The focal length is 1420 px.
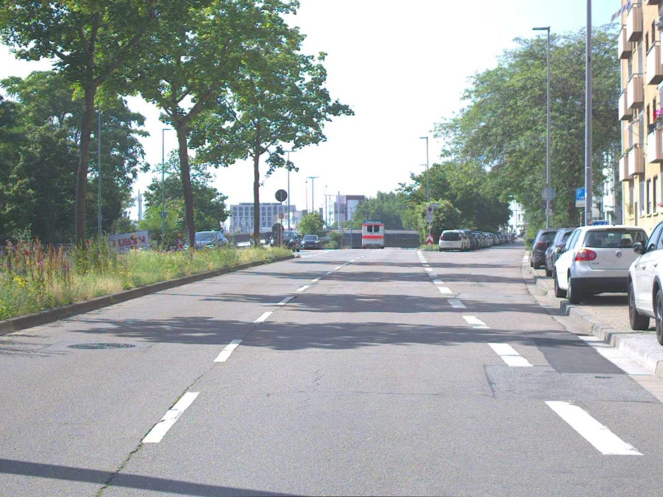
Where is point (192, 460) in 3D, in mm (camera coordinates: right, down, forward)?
(-912, 1378, 9288)

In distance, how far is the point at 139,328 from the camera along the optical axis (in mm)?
20693

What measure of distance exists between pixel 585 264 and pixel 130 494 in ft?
64.2

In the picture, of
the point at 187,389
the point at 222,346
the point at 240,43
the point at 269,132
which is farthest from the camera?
the point at 269,132

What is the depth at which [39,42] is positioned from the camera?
31.9m

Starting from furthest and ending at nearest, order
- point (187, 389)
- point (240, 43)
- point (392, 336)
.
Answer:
1. point (240, 43)
2. point (392, 336)
3. point (187, 389)

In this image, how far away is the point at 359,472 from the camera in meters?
8.93

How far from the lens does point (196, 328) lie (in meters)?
20.8

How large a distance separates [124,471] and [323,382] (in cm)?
514

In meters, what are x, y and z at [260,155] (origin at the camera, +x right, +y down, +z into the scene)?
(-3.33, -4.29, 66.23)

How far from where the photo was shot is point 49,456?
30.9 ft

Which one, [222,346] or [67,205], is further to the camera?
[67,205]

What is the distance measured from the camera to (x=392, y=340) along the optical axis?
745 inches

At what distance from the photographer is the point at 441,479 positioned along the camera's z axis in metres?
8.78

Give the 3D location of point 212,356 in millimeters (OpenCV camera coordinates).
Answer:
(-1389, 1254, 16627)

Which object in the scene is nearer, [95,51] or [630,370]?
[630,370]

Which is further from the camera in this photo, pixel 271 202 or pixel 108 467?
pixel 271 202

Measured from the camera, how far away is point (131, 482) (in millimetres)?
8511

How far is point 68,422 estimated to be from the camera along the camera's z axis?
11033 mm

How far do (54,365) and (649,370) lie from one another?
6.42 metres

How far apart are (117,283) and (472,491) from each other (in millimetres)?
20343

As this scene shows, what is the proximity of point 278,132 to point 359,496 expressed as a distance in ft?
174

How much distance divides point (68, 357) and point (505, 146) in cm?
6516
